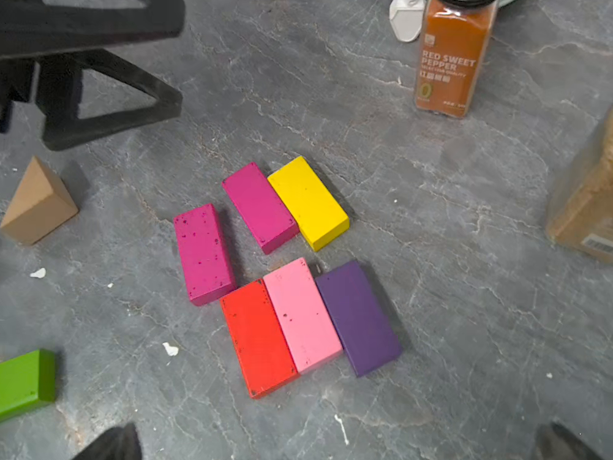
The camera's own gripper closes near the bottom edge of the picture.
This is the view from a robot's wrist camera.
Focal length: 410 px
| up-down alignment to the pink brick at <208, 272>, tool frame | down by 6.4 centimeters |
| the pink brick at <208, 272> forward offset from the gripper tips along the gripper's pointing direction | 15.8 centimeters |
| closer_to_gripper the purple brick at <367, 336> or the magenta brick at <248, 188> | the purple brick |
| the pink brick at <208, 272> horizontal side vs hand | left |
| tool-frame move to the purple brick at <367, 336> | right by 1.6 centimeters / down by 8.1 centimeters / forward by 12.2 centimeters |
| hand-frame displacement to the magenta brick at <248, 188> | left by 6.5 centimeters / down by 2.9 centimeters / forward by 20.6 centimeters |
